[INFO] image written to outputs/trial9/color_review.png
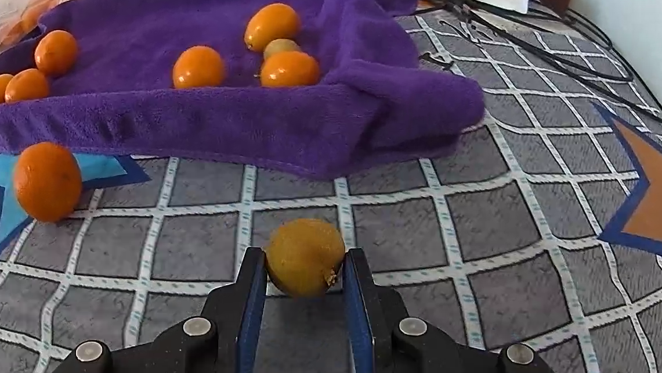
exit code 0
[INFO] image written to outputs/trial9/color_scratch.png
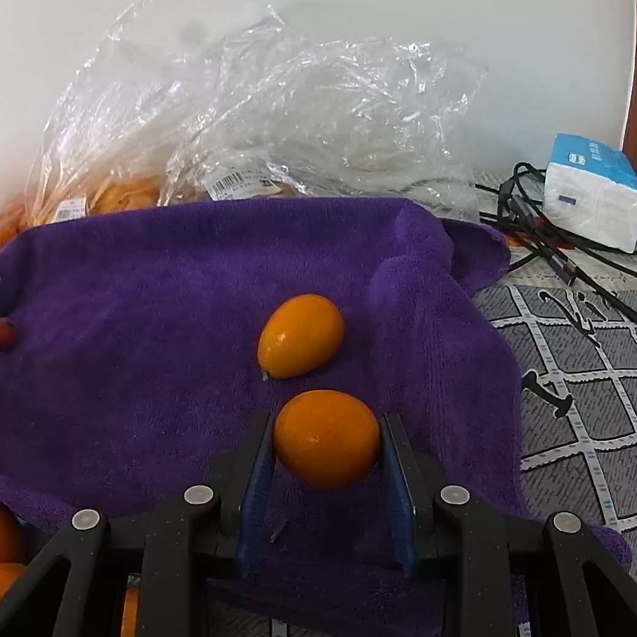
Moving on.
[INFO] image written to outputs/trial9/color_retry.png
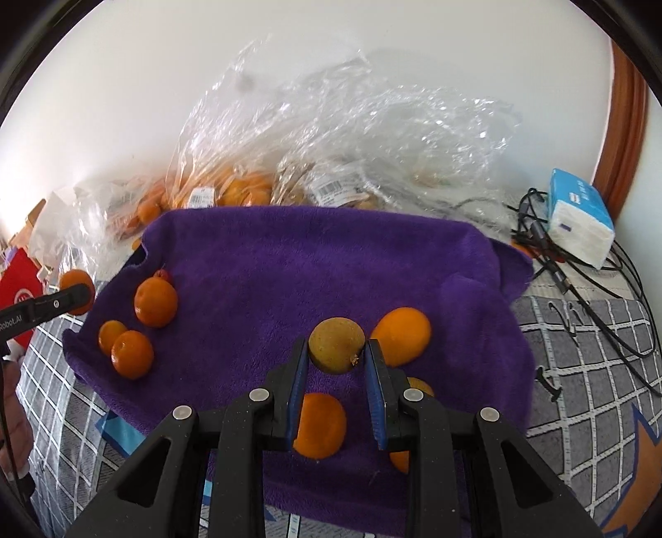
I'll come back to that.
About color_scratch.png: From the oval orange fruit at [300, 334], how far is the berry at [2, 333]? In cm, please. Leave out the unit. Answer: 21.0
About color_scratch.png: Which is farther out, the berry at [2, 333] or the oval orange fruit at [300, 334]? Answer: berry
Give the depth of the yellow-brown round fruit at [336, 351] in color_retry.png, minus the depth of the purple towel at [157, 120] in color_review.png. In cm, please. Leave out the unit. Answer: -6.0
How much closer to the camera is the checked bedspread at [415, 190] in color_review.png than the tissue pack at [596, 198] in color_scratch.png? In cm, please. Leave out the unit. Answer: 7.3
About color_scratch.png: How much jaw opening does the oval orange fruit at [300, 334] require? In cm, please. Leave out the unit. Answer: 4.1
